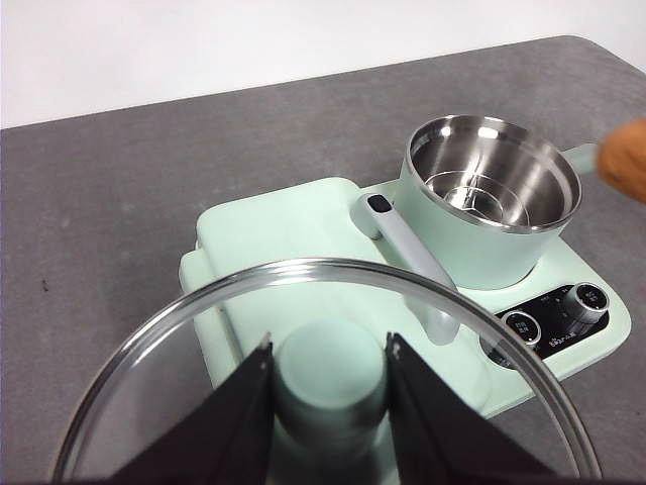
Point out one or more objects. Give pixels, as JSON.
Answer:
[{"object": "lid", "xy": [333, 303]}]

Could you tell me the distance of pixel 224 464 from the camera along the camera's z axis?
0.256 feet

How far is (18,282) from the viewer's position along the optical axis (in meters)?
0.446

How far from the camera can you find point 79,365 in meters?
0.399

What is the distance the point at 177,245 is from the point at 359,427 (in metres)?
0.432

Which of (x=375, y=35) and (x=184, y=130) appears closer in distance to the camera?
(x=184, y=130)

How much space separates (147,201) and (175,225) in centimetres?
5.2

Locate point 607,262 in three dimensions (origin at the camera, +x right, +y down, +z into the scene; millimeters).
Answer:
(328, 23, 546)

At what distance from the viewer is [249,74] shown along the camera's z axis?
70.3 cm

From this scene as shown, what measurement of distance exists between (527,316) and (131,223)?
414mm

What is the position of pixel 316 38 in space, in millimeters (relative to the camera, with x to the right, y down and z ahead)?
(-22, -316, 713)

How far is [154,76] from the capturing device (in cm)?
63.7

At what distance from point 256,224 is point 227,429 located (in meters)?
0.339

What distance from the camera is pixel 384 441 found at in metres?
0.119

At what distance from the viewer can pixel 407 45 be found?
2.629 feet

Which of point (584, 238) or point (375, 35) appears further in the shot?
point (375, 35)

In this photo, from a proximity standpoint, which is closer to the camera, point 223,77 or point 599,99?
point 223,77

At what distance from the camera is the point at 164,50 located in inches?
24.34
